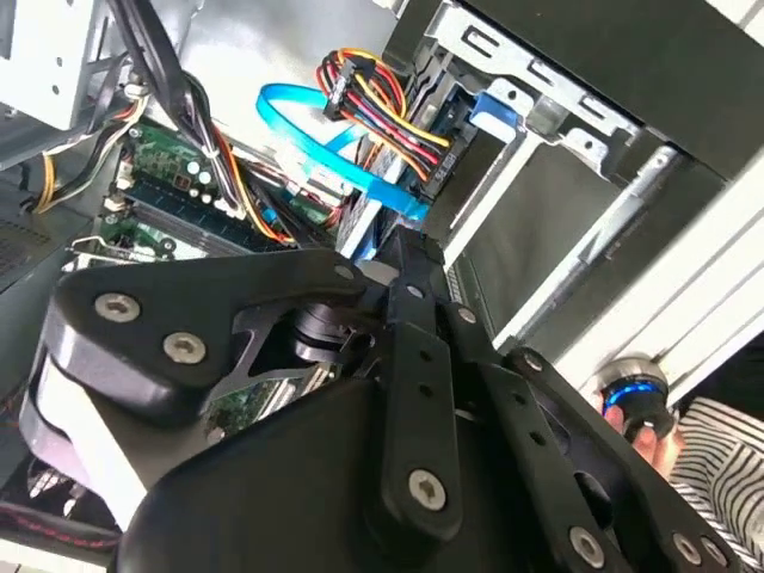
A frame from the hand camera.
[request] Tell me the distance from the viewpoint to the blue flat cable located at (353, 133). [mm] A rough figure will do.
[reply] approx. 260 mm
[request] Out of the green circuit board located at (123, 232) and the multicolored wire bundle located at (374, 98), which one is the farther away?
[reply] the green circuit board
